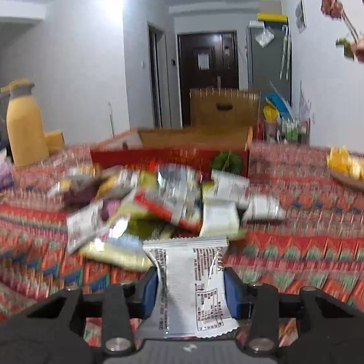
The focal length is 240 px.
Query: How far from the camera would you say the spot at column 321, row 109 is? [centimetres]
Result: About 152.3 centimetres from the camera.
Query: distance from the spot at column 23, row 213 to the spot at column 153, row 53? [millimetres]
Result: Just about 3868 millimetres.
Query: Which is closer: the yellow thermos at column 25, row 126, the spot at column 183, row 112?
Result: The yellow thermos at column 25, row 126 is closest.
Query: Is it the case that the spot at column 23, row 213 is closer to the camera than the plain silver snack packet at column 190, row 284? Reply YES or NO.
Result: NO
